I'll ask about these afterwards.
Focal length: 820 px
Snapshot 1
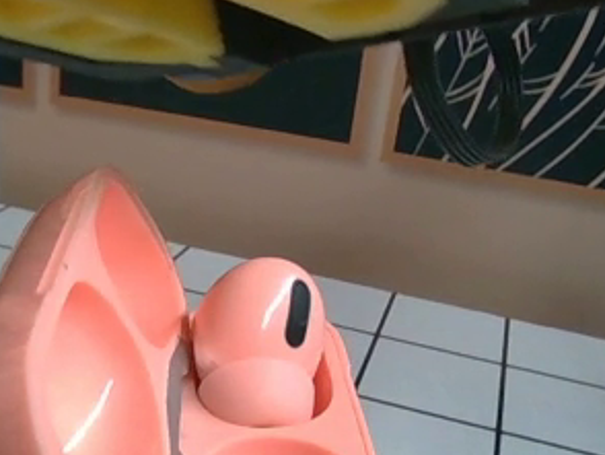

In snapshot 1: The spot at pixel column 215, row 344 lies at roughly 8.5 cm from the camera.
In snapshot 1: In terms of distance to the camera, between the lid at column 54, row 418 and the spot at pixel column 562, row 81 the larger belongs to the spot at pixel column 562, row 81.
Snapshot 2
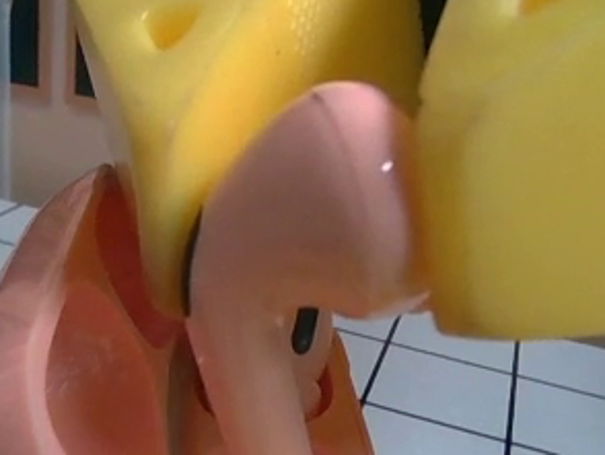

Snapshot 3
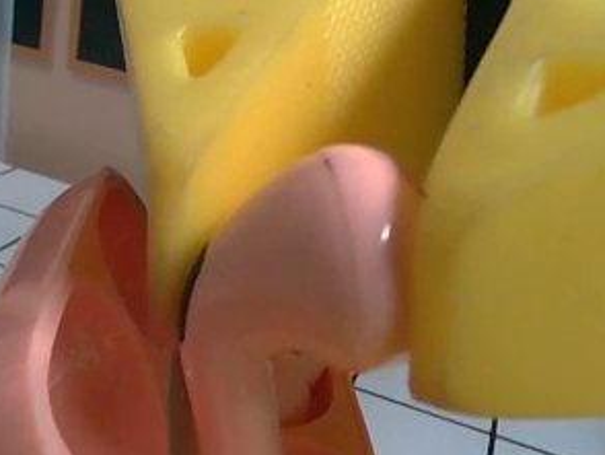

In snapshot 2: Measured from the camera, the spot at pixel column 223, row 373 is 5.7 cm away.
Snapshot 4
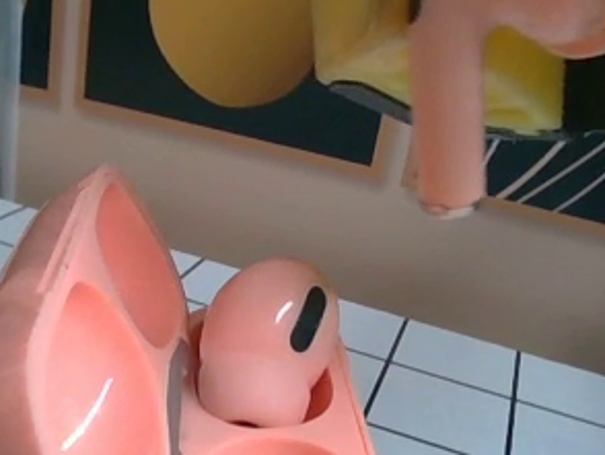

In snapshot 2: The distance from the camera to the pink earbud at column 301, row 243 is 4.9 cm.
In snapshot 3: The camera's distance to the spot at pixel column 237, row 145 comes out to 5.8 cm.
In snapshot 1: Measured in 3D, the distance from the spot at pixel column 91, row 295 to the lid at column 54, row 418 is 1.5 cm.
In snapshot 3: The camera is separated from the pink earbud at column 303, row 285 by 5.1 cm.
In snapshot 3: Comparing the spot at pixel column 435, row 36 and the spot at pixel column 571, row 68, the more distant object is the spot at pixel column 435, row 36.
